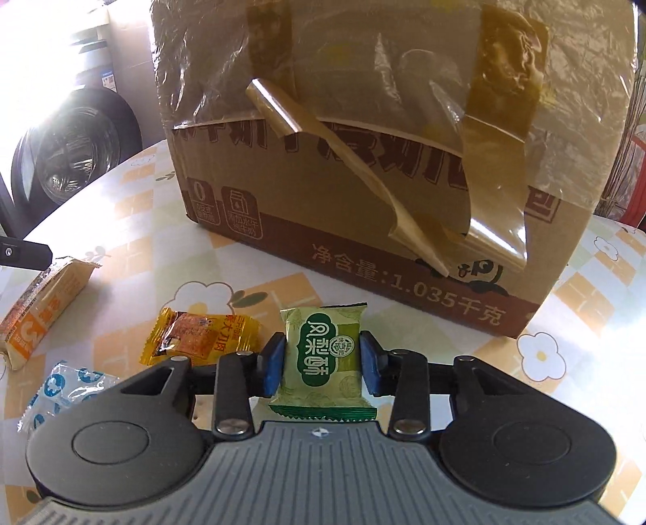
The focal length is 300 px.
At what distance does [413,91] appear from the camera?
10.4cm

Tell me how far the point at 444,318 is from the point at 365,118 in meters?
0.128

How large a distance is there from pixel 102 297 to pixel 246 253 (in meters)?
0.128

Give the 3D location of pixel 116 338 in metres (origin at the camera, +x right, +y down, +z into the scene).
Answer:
(-0.141, 0.050, 0.168)

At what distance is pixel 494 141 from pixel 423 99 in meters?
0.033

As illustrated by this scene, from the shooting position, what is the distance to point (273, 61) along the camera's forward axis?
0.123 metres

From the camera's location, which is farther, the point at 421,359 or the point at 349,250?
the point at 349,250

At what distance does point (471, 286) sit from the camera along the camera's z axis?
15.1 cm

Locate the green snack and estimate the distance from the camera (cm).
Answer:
[323,355], 12.1 cm

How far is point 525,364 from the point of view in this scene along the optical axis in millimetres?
147

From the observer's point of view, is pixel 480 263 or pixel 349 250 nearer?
pixel 480 263

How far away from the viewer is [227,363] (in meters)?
0.086

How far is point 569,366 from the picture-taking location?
0.139m

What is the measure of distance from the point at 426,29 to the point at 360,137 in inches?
2.39

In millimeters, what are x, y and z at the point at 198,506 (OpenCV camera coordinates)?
(-19, 38, 33)

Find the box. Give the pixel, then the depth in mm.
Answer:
(363, 201), 154 mm

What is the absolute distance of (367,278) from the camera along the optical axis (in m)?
0.189

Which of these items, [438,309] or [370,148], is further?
[438,309]

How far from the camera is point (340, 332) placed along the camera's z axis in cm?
12.7
